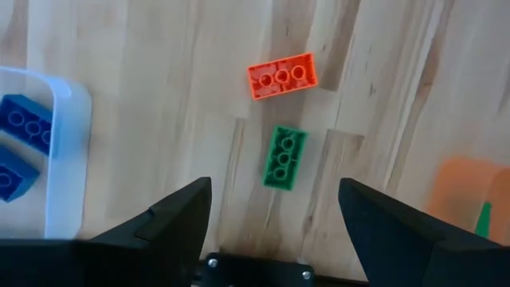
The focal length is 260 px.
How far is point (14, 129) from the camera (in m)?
0.238
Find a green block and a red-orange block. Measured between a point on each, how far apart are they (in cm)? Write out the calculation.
Green block: pixel (289, 138), depth ≈ 26.0 cm
Red-orange block: pixel (282, 76), depth ≈ 25.3 cm
Offset across the image ≈ 6.1 cm
Depth offset = 26.0 − 25.3 = 0.7 cm
Total distance = √(offset across the image² + depth offset²) = √(6.1² + 0.7²) = 6.1 cm
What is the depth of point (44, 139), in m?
0.240
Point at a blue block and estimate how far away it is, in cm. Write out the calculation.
Position in the image: (25, 116)
Opposite edges: (18, 138), (38, 103)
Span in the image = √((38 − 18)² + (138 − 103)²) = 40 px
Actual span ≈ 3.6 cm
Distance from the camera = focal length × actual span ÷ span in the image = 260 × 3.6 ÷ 40 = 23.4 cm
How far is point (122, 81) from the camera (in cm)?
25.8
